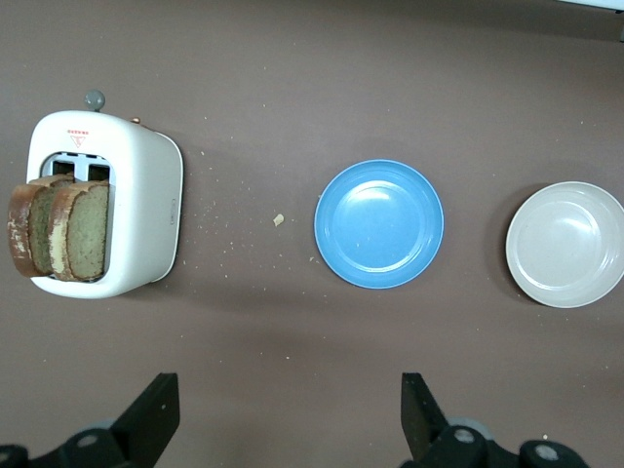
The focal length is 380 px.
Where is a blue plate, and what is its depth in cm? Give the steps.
Position in the image: (380, 216)
Edges: (315, 224), (443, 224)
Apparent span = 443 - 315 = 128 px
True span ≈ 19.8 cm
Depth = focal length · true span / apparent span = 380 · 19.8 / 128 = 58.8 cm
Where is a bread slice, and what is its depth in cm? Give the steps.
Position in the image: (76, 228)
Edges: (74, 280), (79, 182)
Apparent span = √((79 - 74)² + (280 - 182)²) = 98 px
True span ≈ 10.4 cm
Depth = focal length · true span / apparent span = 380 · 10.4 / 98 = 40.3 cm
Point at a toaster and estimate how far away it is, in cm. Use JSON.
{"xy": [94, 145], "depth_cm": 43.3}
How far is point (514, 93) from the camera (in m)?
0.591
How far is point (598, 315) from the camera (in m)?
0.618
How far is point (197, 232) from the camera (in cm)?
60.4
